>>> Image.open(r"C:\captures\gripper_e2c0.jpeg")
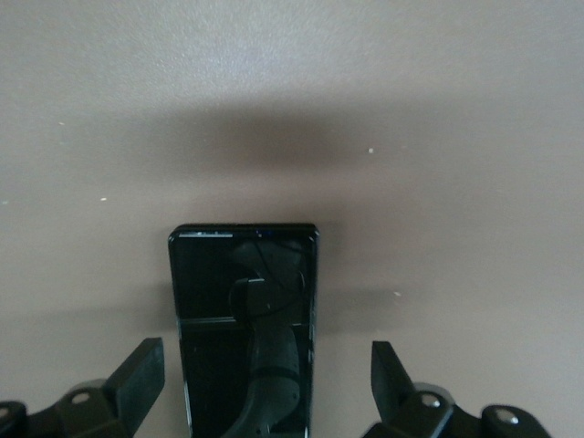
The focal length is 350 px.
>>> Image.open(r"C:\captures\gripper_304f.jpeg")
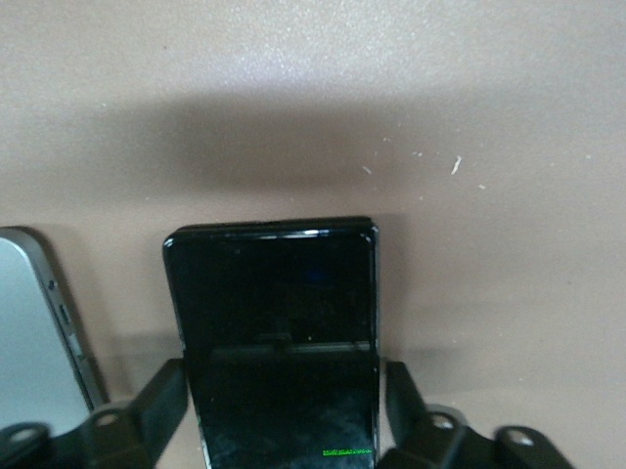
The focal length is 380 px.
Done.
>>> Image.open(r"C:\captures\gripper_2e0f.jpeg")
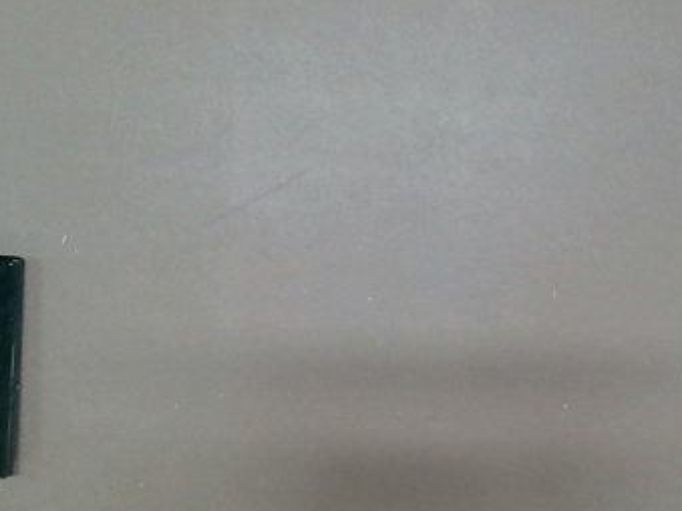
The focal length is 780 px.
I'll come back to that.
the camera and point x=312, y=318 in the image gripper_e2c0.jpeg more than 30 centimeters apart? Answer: no
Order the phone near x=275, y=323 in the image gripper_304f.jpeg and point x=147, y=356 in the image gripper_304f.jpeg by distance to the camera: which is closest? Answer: the phone near x=275, y=323 in the image gripper_304f.jpeg
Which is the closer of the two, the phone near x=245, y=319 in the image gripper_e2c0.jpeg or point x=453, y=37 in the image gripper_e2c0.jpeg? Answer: point x=453, y=37 in the image gripper_e2c0.jpeg
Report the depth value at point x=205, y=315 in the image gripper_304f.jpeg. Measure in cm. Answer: 12.8 centimeters
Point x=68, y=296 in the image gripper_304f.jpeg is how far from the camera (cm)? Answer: 13.9 centimeters
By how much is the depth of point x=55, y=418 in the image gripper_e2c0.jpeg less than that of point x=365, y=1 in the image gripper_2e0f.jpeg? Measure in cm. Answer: 43.1 centimeters
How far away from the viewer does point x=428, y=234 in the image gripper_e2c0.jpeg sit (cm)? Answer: 17.9 centimeters
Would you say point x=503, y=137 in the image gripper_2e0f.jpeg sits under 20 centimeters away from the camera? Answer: no
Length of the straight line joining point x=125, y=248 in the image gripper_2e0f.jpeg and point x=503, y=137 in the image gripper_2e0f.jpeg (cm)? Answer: 27.0 centimeters
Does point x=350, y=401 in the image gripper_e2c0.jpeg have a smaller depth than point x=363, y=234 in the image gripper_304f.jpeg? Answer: no
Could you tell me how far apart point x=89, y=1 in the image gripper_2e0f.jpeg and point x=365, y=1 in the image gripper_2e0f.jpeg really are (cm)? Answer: 18.4 centimeters
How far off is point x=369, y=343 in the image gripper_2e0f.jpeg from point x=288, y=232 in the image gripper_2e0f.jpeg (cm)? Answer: 9.4 centimeters
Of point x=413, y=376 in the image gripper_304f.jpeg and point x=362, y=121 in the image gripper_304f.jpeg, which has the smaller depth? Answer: point x=362, y=121 in the image gripper_304f.jpeg
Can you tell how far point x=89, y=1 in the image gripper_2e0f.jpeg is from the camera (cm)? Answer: 54.7 centimeters
